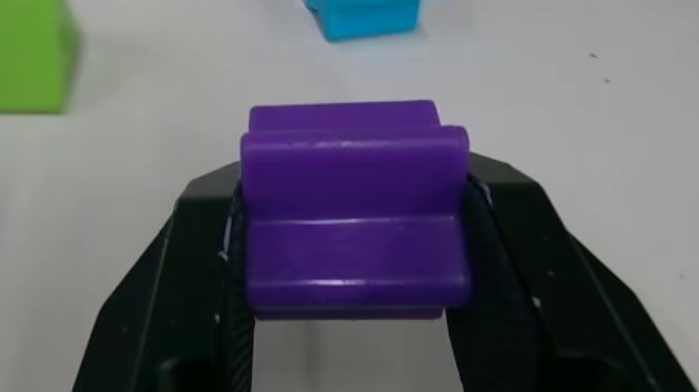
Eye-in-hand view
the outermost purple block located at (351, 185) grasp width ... 28 millimetres.
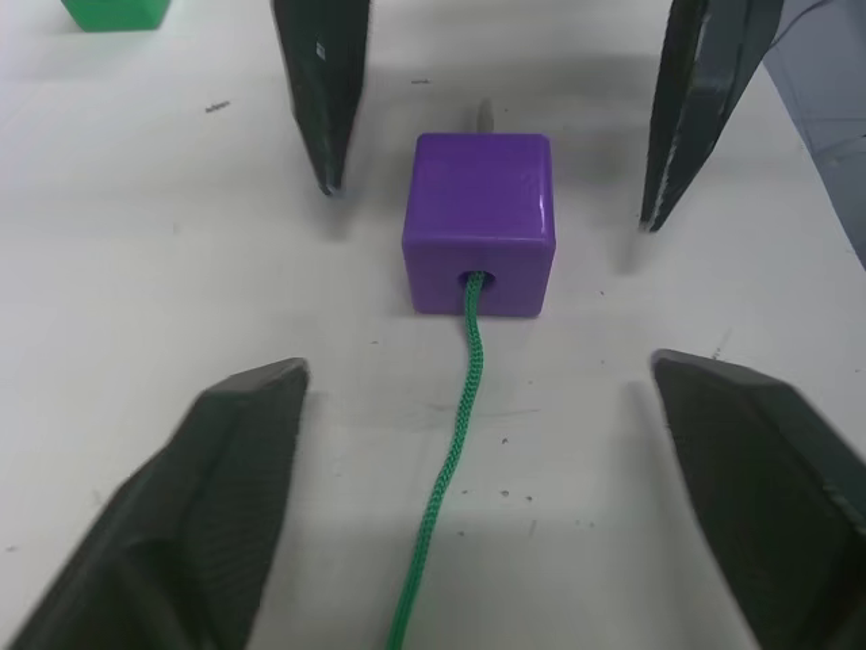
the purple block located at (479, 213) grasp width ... 26 millimetres.
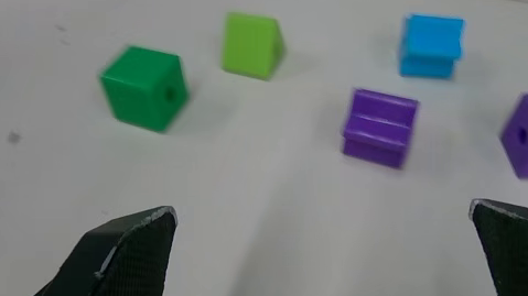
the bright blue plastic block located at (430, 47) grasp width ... 32 millimetres.
